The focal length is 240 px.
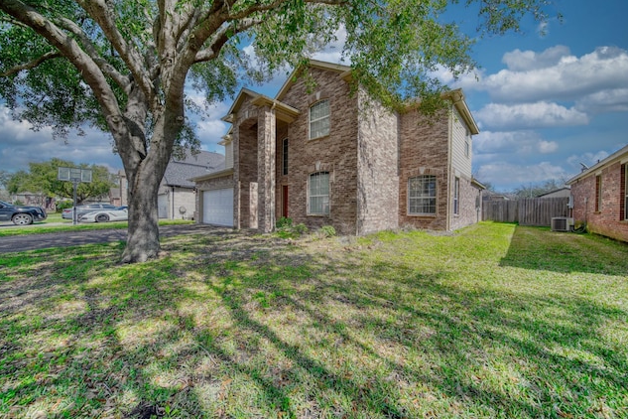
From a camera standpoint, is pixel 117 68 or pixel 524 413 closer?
pixel 524 413

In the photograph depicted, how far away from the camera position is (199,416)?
5.40 feet

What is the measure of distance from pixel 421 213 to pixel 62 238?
1485cm

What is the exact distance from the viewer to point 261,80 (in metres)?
10.7

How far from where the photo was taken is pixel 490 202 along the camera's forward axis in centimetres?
1856

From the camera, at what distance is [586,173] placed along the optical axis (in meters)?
10.8

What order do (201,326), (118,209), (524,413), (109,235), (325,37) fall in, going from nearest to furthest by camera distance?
1. (524,413)
2. (201,326)
3. (325,37)
4. (109,235)
5. (118,209)

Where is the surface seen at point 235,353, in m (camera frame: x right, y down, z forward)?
(-0.74, 1.37, 2.29)

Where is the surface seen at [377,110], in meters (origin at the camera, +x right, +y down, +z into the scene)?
(2.59, -4.01, 9.91)

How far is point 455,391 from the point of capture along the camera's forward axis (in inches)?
72.6

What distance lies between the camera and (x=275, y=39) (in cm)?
559

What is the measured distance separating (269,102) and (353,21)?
5276 mm

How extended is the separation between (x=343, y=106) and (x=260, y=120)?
3.60 meters

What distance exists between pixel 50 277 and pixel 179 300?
321cm

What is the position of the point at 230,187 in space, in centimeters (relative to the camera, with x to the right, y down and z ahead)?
(-462, -124, 1345)

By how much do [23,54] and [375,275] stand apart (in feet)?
36.2

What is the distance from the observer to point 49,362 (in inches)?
86.3

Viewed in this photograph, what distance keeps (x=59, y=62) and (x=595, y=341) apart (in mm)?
12743

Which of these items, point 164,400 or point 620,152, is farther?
point 620,152

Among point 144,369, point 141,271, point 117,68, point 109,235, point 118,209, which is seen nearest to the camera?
point 144,369

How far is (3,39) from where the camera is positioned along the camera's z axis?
633cm

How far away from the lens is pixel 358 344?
8.02ft

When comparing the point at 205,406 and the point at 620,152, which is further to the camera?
the point at 620,152
